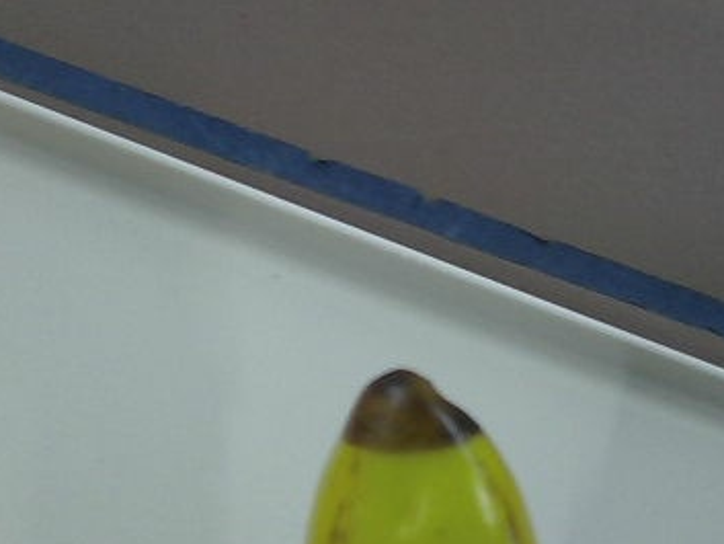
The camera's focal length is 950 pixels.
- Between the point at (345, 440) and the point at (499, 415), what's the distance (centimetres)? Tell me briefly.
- A string stretched from the point at (345, 440) to the point at (499, 415) would measure 9.2 cm.
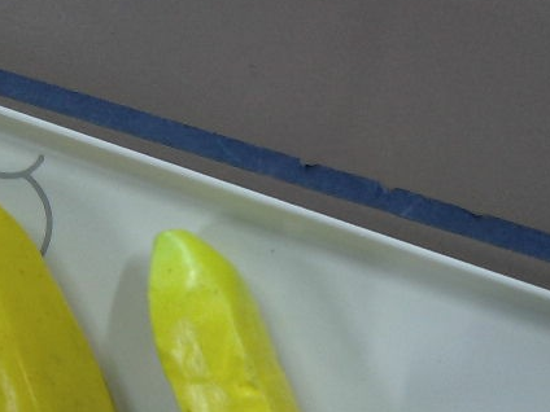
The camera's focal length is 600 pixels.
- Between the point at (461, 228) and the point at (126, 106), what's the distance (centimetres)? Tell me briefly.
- A string stretched from the point at (461, 228) to the point at (126, 106) would measure 13.2 cm.
